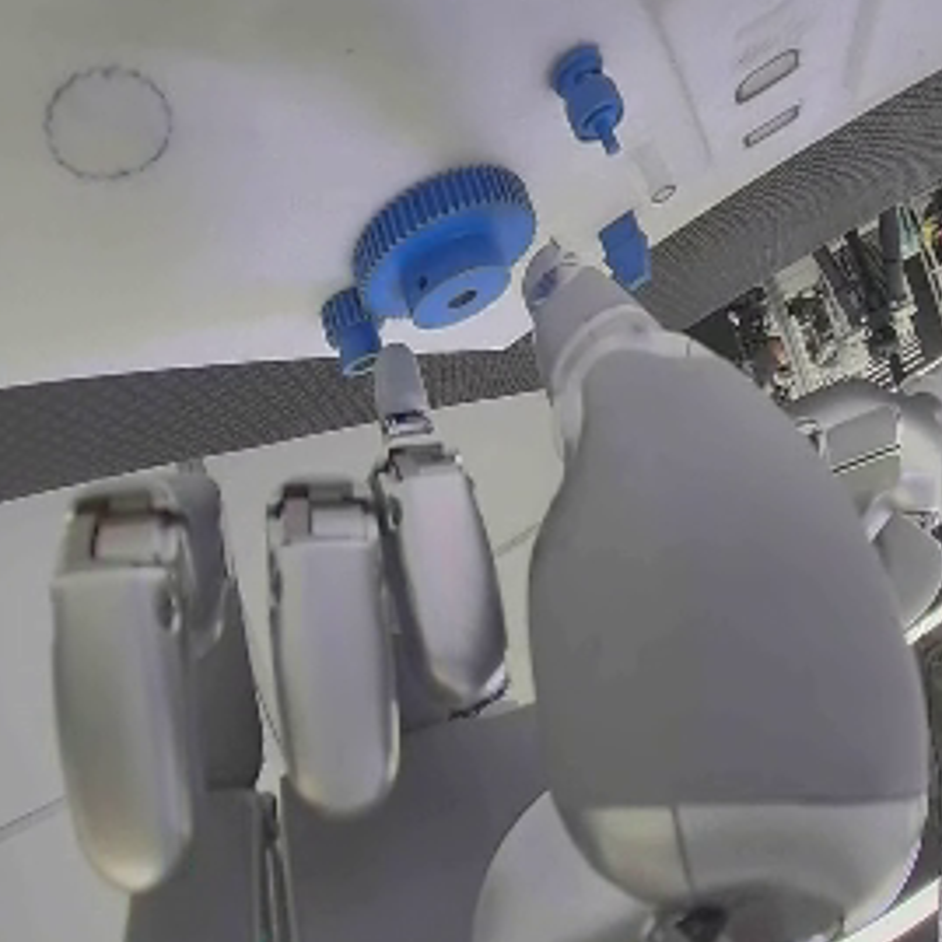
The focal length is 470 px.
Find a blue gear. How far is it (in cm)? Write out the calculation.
Location: (442, 250)
Edges: (363, 290), (529, 207)
Size in the image = sqrt((529 - 363)**2 + (290 - 207)**2) = 186 px
Real size ~ 5.7 cm
Distance from the camera = focal length * real size / size in the image = 470 * 5.7 / 186 = 14.4 cm
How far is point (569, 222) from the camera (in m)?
0.195
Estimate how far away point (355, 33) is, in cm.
7.5
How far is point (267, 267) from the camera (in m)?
0.127
